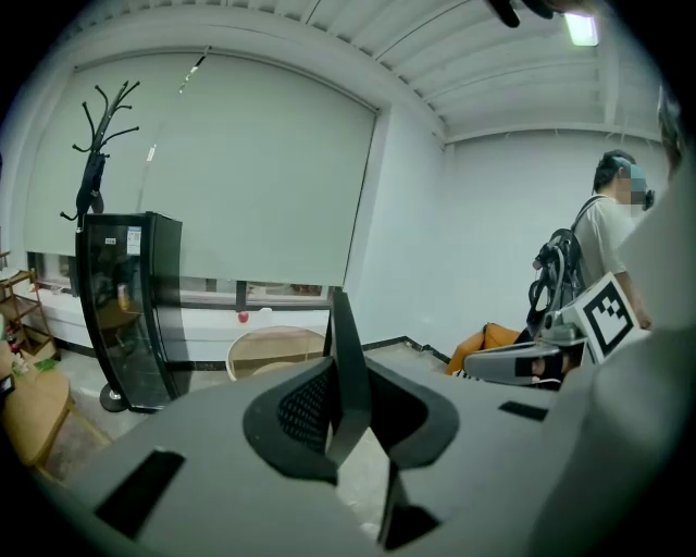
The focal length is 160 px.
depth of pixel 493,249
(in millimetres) 1369 millimetres
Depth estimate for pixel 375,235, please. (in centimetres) 139.8 centimetres
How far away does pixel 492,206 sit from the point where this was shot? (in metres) 1.355 metres
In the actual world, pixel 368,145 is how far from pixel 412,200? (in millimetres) 718 millimetres
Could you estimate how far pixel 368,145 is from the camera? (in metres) 1.350 metres
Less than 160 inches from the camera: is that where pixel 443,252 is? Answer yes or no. yes
